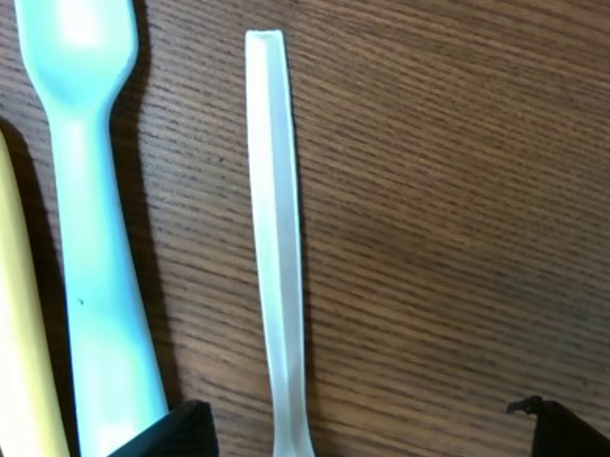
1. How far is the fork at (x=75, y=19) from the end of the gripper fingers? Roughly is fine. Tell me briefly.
Distance from the fingertips to the fork at (x=75, y=19): 4 in.
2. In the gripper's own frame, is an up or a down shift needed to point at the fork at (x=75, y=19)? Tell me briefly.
Move up.
